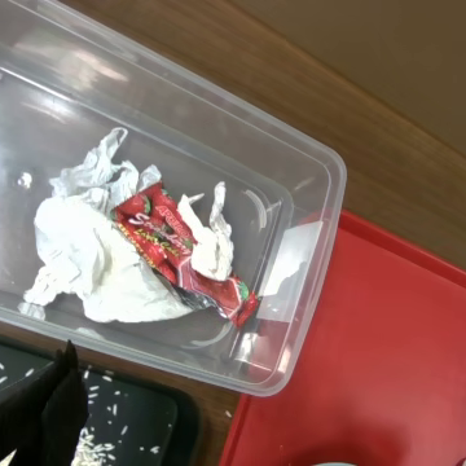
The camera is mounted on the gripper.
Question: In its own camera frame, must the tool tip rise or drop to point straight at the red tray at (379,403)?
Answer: down

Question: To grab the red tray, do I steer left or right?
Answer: right

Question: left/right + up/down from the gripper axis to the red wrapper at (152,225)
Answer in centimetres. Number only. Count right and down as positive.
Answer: [-10.6, 6.8]

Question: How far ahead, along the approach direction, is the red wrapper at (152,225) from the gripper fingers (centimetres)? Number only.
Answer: 23.0

